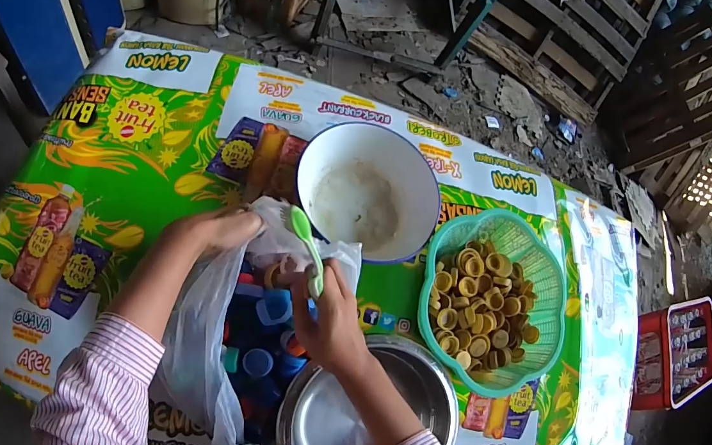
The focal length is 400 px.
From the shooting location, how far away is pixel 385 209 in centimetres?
61.5

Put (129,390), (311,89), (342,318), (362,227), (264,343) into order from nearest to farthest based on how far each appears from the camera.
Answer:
(129,390)
(342,318)
(264,343)
(362,227)
(311,89)

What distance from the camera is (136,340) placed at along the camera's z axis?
0.274 meters

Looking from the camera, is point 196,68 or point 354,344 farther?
point 196,68

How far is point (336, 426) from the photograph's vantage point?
46.6 cm

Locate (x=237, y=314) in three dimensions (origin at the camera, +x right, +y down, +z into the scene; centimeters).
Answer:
(-13.1, 10.5, 42.2)

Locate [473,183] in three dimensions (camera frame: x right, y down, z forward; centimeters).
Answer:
(21.3, -6.8, 68.8)

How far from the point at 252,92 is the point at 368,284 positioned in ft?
1.227

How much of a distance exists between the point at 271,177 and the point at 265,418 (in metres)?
0.344

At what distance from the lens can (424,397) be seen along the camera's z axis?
503 millimetres

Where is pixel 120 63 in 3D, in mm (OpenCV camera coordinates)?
(-413, -288, 573)

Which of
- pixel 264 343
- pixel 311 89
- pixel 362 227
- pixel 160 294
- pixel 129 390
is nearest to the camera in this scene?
pixel 129 390

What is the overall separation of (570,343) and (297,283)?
571 millimetres

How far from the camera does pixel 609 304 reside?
0.703m

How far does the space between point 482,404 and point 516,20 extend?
207.8 centimetres

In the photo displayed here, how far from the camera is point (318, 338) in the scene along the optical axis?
1.188 ft

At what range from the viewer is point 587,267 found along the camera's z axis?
2.359 feet

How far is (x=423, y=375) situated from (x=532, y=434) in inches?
10.10

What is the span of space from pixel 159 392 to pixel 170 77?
0.509m

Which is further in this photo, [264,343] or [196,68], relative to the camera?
[196,68]

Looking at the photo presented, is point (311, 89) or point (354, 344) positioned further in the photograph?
point (311, 89)

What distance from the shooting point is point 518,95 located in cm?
203.7

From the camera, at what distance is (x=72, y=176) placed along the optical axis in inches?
18.92
